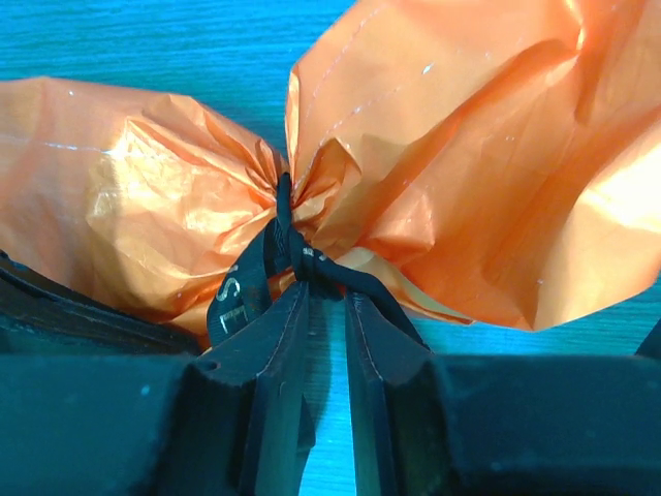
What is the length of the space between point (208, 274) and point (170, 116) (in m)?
0.06

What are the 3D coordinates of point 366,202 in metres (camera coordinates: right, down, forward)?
(0.011, -0.015, 0.134)

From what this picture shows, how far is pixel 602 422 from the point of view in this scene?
1.24 inches

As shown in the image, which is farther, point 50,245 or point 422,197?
point 50,245

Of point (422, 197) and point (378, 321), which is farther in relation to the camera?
point (422, 197)

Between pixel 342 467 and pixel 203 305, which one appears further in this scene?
pixel 342 467

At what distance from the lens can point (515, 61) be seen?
115mm

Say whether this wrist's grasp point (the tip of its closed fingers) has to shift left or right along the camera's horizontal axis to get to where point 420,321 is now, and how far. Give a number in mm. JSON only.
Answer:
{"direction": "right", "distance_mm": 42}

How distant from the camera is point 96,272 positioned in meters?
0.17

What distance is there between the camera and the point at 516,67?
0.12 m

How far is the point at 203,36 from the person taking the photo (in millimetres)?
182

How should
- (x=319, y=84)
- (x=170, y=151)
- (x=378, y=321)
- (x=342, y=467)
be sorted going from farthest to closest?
1. (x=342, y=467)
2. (x=170, y=151)
3. (x=319, y=84)
4. (x=378, y=321)

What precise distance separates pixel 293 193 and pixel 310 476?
14.2cm

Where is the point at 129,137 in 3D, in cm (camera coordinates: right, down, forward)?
(-7.6, -4.1, 15.2)

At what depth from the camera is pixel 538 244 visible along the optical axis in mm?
127

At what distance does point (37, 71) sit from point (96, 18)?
0.133 ft

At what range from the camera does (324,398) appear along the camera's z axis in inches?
7.51

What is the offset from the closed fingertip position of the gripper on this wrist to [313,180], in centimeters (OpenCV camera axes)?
(-0.4, -4.1, -1.2)

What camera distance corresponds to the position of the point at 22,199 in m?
0.17

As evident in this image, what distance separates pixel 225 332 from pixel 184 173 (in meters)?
0.06

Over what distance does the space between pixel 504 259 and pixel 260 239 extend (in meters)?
0.09

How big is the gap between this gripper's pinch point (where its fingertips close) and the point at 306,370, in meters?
0.06

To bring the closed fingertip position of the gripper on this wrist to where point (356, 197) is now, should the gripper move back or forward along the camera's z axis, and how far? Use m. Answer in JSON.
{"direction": "back", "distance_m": 0.019}

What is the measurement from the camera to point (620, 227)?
11.3cm

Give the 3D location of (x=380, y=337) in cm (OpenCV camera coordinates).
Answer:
(1.1, 2.1, 9.4)

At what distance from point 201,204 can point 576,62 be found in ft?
0.44

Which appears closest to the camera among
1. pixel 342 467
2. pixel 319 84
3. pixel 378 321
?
pixel 378 321
